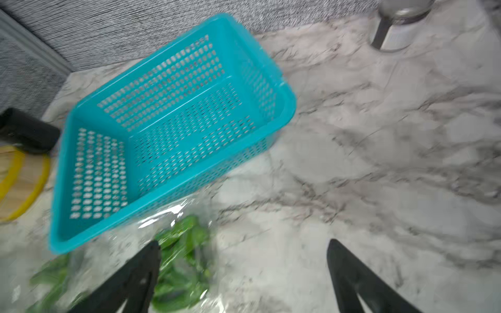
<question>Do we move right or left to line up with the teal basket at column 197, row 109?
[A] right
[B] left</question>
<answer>B</answer>
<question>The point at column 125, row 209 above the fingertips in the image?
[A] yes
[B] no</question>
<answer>A</answer>
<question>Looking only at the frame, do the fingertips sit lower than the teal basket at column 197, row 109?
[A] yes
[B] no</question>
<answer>A</answer>
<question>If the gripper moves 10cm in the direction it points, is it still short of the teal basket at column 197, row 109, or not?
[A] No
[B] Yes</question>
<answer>B</answer>
